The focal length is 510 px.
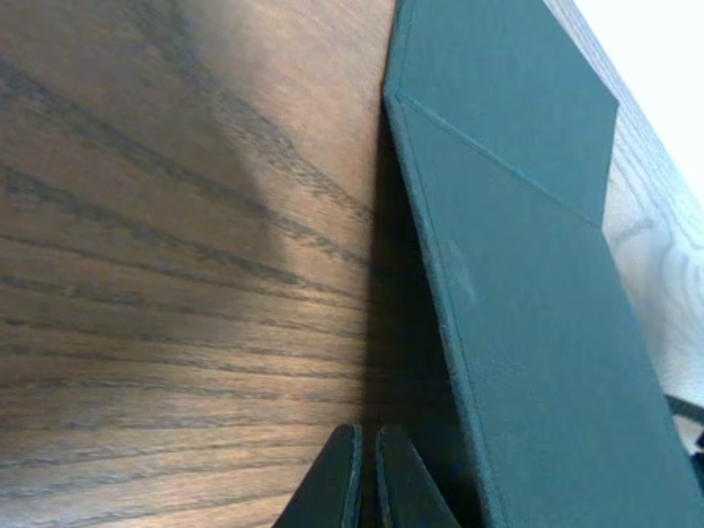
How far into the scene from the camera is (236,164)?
118 millimetres

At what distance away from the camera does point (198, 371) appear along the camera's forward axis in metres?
0.12

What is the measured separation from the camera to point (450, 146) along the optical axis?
6.77 inches

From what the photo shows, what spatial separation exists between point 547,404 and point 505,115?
0.12 metres

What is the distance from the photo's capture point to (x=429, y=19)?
0.17 m

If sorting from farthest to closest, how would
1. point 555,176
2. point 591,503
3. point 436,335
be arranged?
point 555,176 > point 436,335 > point 591,503

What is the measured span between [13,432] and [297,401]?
66 mm

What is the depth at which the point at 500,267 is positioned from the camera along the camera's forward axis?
16.6cm

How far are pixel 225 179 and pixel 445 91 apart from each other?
0.09 meters

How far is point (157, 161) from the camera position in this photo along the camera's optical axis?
10.5 centimetres

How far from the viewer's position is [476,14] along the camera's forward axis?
7.29 inches

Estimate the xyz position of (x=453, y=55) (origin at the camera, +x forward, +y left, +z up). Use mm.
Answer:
(176, -35, 72)

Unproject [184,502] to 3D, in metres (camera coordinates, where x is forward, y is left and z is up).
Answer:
(0.115, 0.038, -0.054)

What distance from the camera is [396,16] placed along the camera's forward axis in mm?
154

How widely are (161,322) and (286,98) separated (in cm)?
6.1

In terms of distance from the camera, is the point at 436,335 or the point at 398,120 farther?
the point at 436,335

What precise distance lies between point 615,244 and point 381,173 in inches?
9.28

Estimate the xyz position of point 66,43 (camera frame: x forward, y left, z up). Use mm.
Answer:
(91, 50, 39)

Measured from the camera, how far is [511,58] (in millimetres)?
206

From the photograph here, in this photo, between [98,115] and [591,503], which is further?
[591,503]

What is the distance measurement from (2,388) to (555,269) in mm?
189

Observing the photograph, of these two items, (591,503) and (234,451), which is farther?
(591,503)

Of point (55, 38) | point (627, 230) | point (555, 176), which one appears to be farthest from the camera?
point (627, 230)
